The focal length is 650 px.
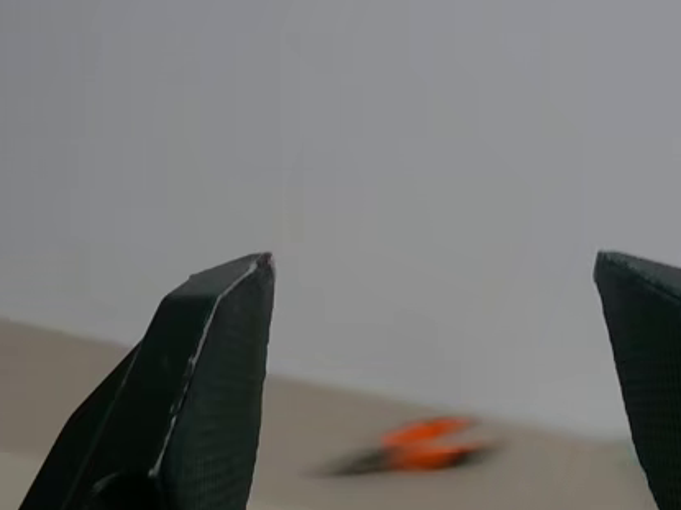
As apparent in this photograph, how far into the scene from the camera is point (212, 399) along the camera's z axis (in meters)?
0.072

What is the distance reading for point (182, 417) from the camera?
0.064 metres

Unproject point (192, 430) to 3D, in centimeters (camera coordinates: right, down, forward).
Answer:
(-1.5, 1.8, 6.7)

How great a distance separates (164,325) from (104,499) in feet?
0.066

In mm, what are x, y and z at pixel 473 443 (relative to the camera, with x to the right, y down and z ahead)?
(123, 174, 603)

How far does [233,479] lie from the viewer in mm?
79

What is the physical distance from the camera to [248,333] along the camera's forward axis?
0.291ft

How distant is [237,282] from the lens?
0.084 m

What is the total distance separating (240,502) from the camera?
0.269 ft

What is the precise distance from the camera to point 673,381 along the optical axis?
7.5 centimetres

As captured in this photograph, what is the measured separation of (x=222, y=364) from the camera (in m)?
0.076

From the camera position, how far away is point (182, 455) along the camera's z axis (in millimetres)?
64

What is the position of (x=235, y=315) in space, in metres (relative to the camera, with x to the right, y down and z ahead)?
(-0.013, 0.007, 0.082)
